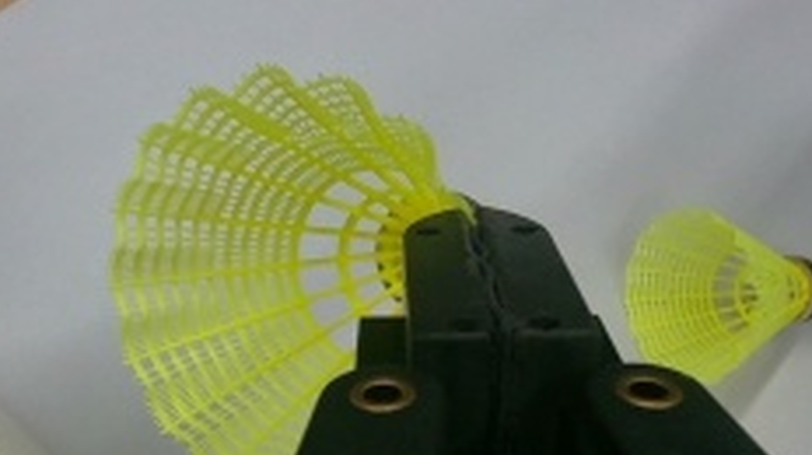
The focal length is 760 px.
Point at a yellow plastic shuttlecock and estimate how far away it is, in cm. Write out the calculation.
Position in the image: (719, 292)
Opposite edges: (631, 261), (775, 333)
Size in the image = sqrt((775 - 631)^2 + (333 - 261)^2) = 161 px
Actual size ≈ 6.0 cm
Distance = focal length * actual size / size in the image = 760 * 6.0 / 161 = 28.3 cm
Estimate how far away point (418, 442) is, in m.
0.072
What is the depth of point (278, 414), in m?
0.161
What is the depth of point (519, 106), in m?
0.350
